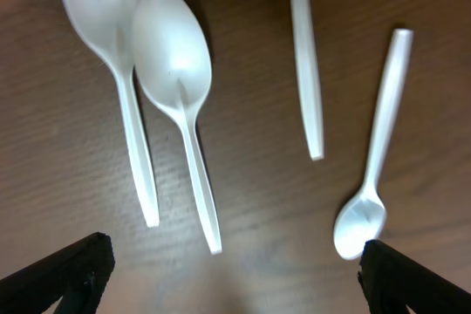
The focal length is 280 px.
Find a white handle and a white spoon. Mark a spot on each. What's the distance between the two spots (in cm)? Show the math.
White handle: at (400, 44), depth ≈ 16.1 cm
White spoon: at (362, 217), depth ≈ 20.7 cm
Offset across the image ≈ 10.9 cm
Depth offset = 20.7 − 16.1 = 4.6 cm
Straight-line distance = √(offset across the image² + depth offset²) = √(10.9² + 4.6²) = 11.8 cm
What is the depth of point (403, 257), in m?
0.08
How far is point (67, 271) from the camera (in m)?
0.07
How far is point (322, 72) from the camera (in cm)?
16.3
